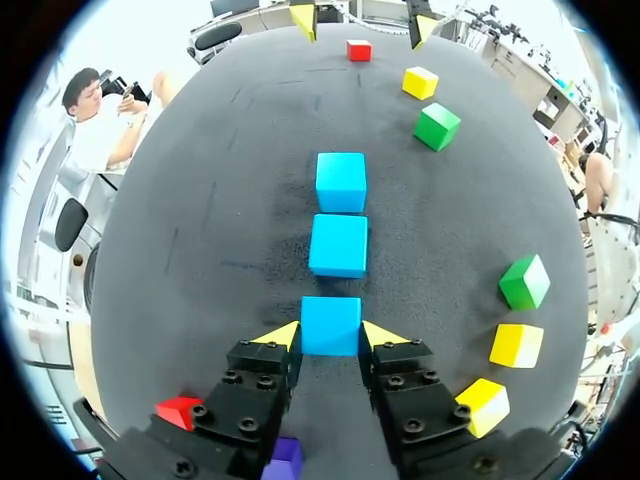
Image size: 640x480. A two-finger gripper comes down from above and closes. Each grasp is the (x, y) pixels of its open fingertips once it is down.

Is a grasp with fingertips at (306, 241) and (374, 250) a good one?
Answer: Yes

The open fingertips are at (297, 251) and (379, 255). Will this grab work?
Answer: Yes

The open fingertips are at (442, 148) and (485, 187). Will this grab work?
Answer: No

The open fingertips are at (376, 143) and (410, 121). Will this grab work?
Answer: No

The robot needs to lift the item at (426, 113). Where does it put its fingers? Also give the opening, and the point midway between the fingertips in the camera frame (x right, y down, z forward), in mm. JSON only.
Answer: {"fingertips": [[403, 109], [464, 162]], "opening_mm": 80, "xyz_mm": [97, -105, 161]}

